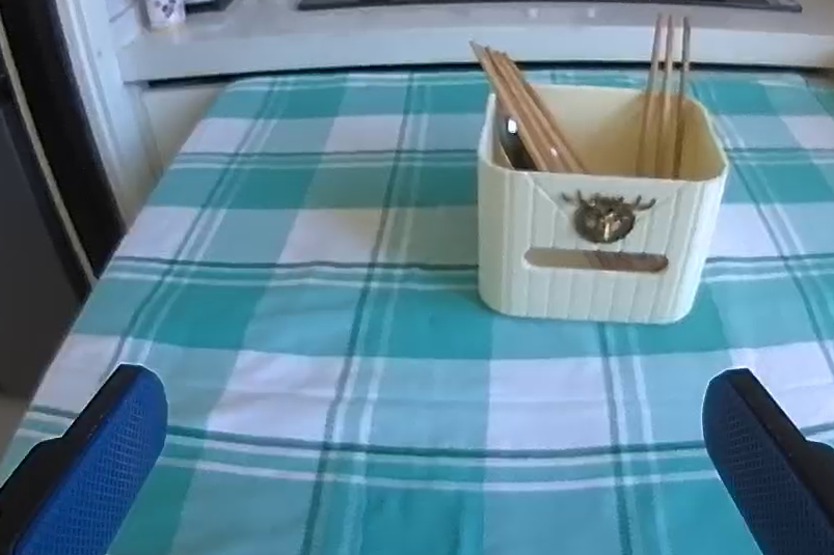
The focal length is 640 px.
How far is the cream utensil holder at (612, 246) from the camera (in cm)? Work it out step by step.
Real span ~ 15.4 cm
Edge pixels: (478, 197), (717, 211)
Span in the image = sqrt((717 - 478)**2 + (211 - 197)**2) = 239 px
Depth = focal length * real span / span in the image = 640 * 15.4 / 239 = 41.2 cm
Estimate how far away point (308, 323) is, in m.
0.459
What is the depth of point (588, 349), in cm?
42.5
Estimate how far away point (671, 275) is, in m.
0.409
